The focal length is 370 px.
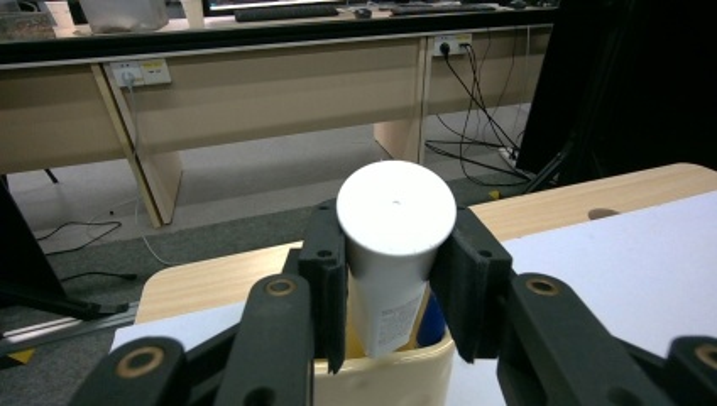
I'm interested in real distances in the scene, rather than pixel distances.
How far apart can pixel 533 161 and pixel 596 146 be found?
0.238m

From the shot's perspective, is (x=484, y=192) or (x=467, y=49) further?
(x=484, y=192)

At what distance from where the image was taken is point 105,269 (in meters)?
1.401

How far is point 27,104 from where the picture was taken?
4.118ft

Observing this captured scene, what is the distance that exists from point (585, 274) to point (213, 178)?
191.6 centimetres

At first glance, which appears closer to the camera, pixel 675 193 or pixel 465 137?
pixel 675 193

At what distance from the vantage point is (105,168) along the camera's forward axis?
2.099 m

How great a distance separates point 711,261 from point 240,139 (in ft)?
4.864

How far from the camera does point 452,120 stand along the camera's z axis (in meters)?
2.066

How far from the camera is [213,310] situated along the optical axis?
33.2 cm

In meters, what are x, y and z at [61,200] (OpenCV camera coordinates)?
(-1.488, -0.016, 1.827)

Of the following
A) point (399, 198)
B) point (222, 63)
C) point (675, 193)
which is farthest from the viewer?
point (222, 63)

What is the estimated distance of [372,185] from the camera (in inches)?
3.73

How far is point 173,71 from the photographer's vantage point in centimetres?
132.9

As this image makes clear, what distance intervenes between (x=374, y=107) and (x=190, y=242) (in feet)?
3.188

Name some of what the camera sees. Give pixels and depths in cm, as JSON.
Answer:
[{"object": "cream holder", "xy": [398, 383], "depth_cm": 16.4}, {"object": "table", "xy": [592, 203], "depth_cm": 48.8}, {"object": "white tube", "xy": [389, 254], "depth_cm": 8.4}]

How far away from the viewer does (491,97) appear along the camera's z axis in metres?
1.699

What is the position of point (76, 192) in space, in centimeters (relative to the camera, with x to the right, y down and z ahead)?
(-146.4, -6.0, 189.6)
